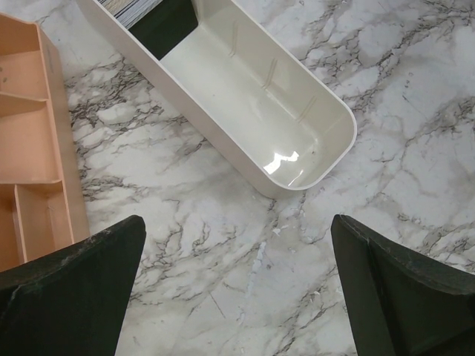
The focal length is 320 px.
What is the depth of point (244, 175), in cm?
33.8
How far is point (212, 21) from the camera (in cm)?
35.9
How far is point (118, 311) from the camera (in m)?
0.118
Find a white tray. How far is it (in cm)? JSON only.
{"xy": [269, 115], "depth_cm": 36.7}
